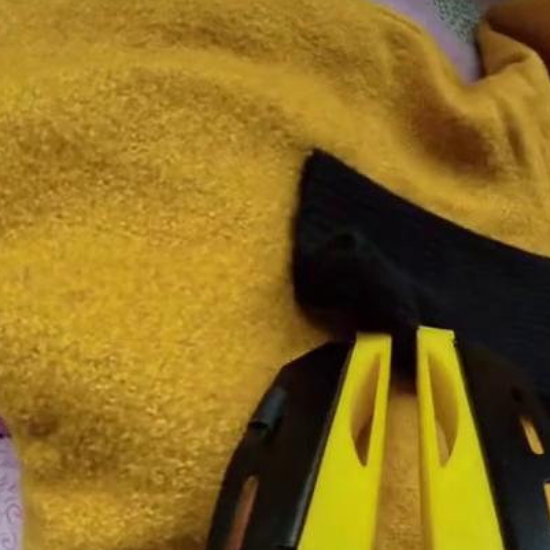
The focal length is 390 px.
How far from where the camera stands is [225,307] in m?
0.145

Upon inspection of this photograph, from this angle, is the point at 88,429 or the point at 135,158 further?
the point at 135,158

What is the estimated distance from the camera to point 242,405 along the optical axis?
13.0 cm

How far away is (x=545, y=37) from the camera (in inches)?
11.02

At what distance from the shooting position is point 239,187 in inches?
6.58

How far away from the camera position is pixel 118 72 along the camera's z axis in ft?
0.491

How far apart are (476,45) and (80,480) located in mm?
481

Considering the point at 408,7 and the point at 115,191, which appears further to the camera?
the point at 408,7

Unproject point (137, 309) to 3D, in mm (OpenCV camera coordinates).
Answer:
(-45, 10, 125)

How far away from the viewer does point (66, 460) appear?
0.102 m

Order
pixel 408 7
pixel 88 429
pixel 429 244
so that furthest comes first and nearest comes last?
pixel 408 7
pixel 429 244
pixel 88 429

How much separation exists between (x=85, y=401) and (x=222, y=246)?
78mm

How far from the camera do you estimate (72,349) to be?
0.105 meters

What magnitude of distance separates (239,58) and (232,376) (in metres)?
0.158

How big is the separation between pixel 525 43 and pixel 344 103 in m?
0.261

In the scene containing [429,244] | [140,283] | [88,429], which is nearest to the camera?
[88,429]

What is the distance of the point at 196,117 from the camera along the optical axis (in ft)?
0.536

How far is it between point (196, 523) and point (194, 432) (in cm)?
3.0

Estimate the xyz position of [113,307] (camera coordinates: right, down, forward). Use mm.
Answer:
(-52, 9, 121)

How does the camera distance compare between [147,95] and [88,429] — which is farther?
[147,95]

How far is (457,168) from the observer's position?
9.44 inches

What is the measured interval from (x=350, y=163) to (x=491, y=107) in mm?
124

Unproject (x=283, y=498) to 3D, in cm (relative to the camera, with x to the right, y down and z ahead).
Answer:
(0.0, 4.4, 6.9)
